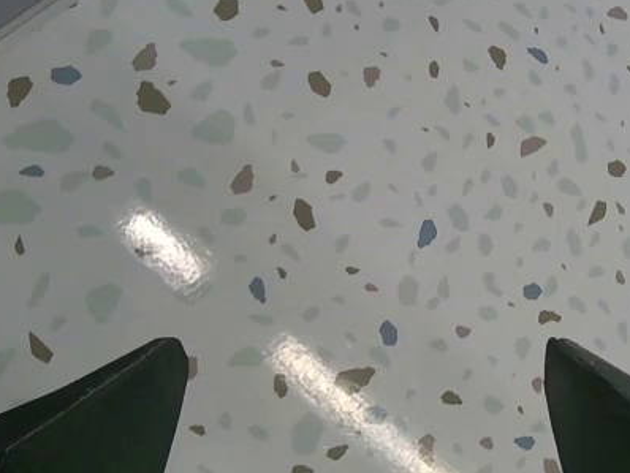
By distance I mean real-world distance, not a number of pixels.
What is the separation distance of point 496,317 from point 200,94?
242mm

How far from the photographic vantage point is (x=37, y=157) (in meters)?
0.364

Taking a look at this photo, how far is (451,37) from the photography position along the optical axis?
0.454 m

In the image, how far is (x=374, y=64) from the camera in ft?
1.418

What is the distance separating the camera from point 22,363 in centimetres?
33.7

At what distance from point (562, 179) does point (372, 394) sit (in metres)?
0.221

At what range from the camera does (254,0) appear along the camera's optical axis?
1.378 feet

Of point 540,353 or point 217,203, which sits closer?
point 217,203

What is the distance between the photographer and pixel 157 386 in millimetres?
135

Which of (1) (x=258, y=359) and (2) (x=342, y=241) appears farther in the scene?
(2) (x=342, y=241)

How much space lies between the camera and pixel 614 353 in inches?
16.86

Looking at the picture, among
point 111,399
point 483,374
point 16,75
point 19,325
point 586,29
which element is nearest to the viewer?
point 111,399

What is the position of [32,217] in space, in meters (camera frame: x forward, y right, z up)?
(0.356, -0.151, 0.010)

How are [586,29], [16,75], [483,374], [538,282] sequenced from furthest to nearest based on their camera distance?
[586,29]
[538,282]
[483,374]
[16,75]

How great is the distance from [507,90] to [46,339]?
34.9cm

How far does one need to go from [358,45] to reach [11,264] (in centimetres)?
25.5

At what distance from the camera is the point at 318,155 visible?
0.406 meters

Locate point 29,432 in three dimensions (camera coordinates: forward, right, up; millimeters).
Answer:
(94, -41, -28)

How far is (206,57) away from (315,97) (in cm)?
7.2

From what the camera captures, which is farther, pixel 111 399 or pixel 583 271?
pixel 583 271

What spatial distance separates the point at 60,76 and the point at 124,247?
106 mm

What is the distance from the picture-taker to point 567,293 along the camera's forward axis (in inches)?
16.90

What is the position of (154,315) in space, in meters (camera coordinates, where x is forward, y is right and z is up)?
(0.358, -0.088, -0.045)
